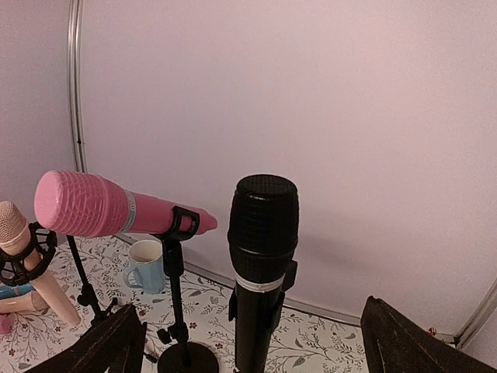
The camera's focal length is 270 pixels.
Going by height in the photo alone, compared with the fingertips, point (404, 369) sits lower.
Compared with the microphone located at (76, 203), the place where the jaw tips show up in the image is lower.
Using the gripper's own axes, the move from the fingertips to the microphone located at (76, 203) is 103 millimeters to the left, 20 millimeters up and 54 millimeters forward.
